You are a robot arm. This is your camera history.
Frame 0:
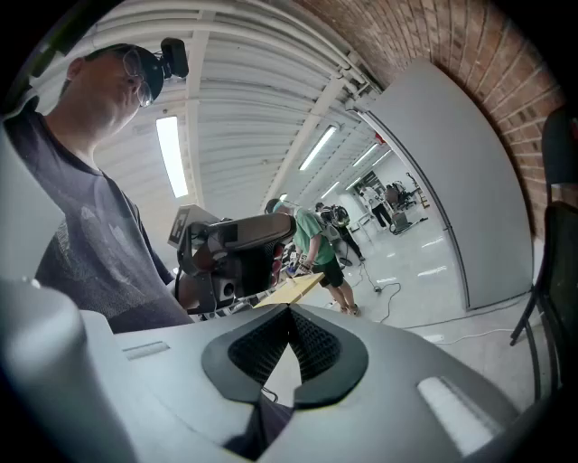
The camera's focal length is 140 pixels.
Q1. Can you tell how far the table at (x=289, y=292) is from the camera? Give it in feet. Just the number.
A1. 4.0

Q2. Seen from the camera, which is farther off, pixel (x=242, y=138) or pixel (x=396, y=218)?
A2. pixel (x=396, y=218)

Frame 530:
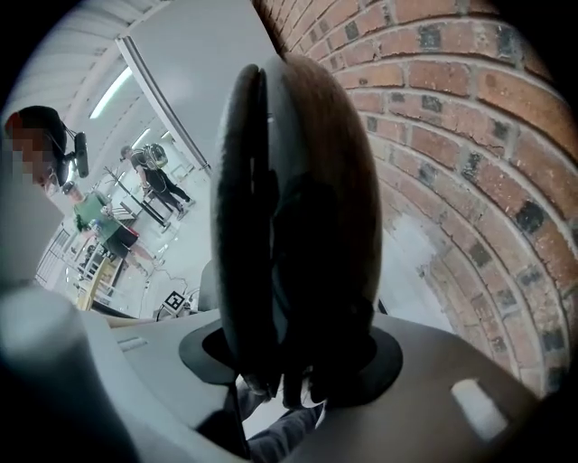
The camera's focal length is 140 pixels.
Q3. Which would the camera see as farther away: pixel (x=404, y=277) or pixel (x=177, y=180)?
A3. pixel (x=177, y=180)

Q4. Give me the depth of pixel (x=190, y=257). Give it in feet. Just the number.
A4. 4.5

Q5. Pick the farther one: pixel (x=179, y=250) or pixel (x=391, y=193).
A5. pixel (x=179, y=250)

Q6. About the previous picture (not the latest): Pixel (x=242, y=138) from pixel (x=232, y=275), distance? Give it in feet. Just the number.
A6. 7.6

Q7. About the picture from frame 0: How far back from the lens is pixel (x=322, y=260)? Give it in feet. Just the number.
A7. 4.1

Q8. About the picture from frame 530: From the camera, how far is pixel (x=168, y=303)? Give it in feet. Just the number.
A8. 1.1

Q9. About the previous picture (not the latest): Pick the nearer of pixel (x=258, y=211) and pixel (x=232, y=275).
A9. pixel (x=232, y=275)

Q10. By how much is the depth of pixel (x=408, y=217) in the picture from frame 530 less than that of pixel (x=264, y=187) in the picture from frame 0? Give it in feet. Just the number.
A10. 10.0

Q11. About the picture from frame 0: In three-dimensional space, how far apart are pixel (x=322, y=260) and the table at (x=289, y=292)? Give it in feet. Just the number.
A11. 1.4

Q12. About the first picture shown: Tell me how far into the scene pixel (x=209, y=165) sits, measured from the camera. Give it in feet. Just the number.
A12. 6.1

